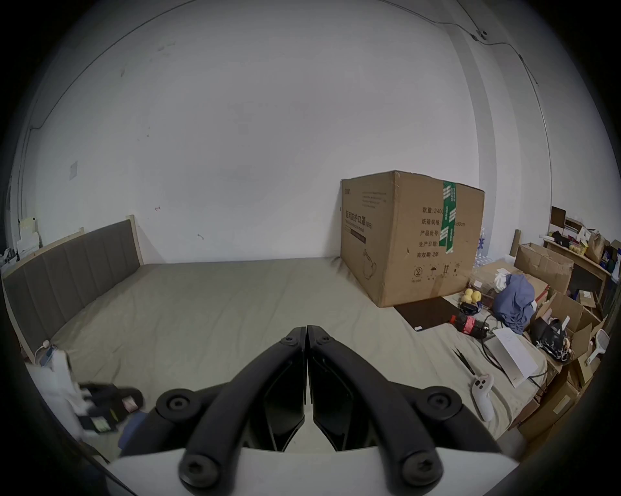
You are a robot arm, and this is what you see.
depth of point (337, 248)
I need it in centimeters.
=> 121.2
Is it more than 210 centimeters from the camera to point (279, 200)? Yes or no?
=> no
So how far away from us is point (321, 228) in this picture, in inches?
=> 45.6
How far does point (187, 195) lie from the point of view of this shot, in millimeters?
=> 968
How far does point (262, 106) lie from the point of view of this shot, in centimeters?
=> 87.5
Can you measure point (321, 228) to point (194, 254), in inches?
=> 34.3
